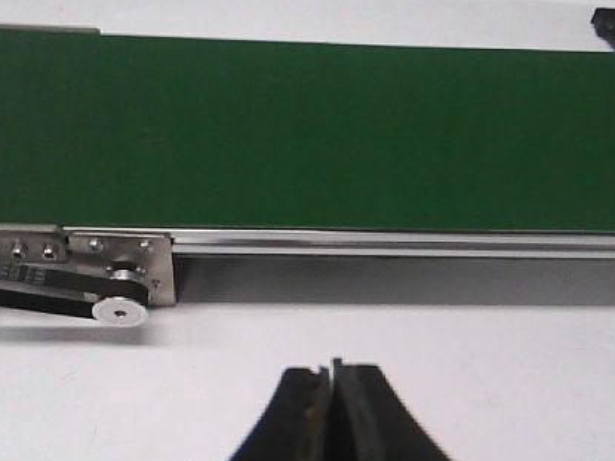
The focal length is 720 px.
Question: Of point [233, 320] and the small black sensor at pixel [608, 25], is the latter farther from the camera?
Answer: Yes.

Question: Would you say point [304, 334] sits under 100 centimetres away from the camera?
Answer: Yes.

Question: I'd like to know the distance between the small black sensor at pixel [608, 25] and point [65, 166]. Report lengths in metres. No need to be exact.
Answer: roughly 0.45 metres

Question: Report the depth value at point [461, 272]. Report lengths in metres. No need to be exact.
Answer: About 0.45 metres.

